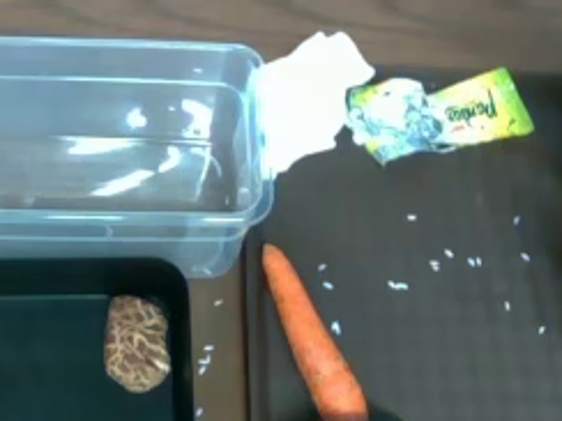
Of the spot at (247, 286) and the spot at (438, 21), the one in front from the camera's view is the spot at (247, 286).
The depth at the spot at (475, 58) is 658 millimetres.
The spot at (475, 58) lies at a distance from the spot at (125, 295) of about 356 millimetres.
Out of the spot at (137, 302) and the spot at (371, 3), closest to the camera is the spot at (137, 302).
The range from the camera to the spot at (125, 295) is 489 millimetres.
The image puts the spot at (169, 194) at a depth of 543 millimetres.
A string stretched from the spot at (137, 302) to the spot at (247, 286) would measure 80 millimetres.
